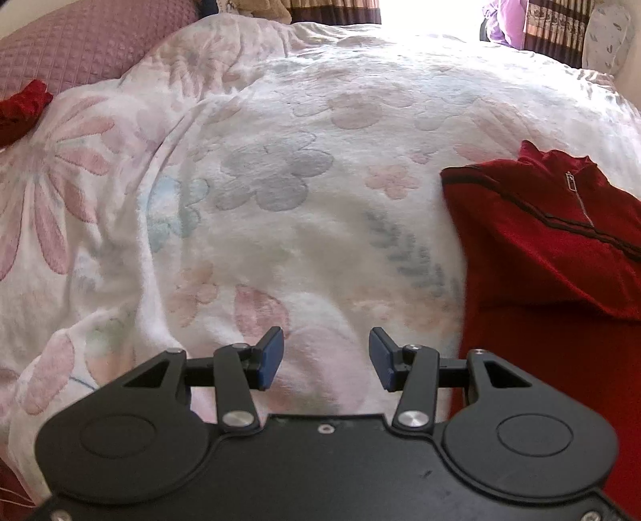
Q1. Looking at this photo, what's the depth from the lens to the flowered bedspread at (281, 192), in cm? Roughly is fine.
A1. 35 cm

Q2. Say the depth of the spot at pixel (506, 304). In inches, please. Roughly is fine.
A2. 9 in

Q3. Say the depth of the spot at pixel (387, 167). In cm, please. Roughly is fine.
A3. 37 cm

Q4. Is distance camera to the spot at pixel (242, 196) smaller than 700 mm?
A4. yep

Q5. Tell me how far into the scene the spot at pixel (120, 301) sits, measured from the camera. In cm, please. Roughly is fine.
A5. 27 cm

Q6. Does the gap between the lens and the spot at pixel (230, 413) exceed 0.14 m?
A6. nope

